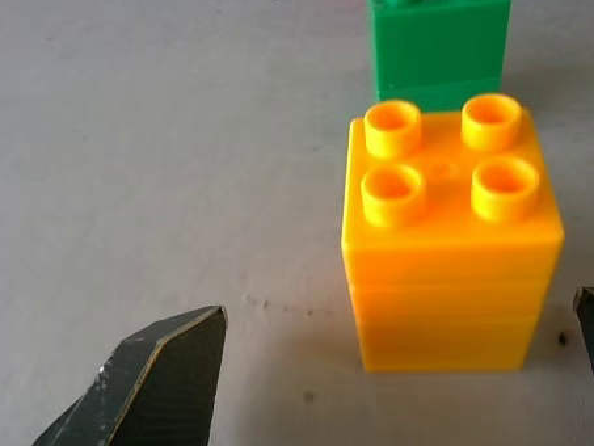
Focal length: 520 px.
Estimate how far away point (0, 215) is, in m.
0.139
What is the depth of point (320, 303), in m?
0.112
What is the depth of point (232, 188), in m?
0.136
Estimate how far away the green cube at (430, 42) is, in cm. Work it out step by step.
Real size ≈ 3.2 cm
Endpoints: (374, 42), (505, 42)
Size in pixels = 505 - 374 = 131 px
Depth = focal length * real size / size in pixels = 520 * 3.2 / 131 = 12.7 cm
